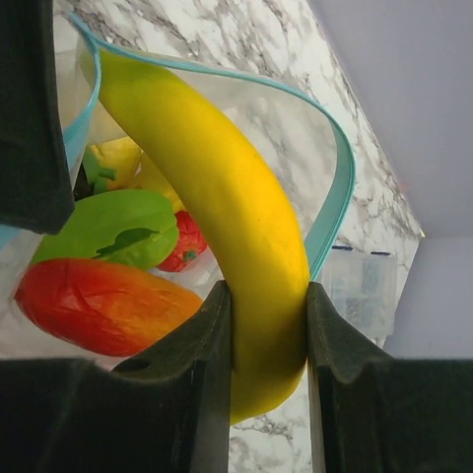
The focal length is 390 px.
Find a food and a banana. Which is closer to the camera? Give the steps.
Food: pixel (113, 309), depth ≈ 19.6 cm
Banana: pixel (234, 196), depth ≈ 12.6 cm
Compare the depths: 12.6 < 19.6
Closer to the camera: banana
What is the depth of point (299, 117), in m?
0.544
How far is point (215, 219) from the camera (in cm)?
12.7
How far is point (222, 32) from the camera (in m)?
0.441
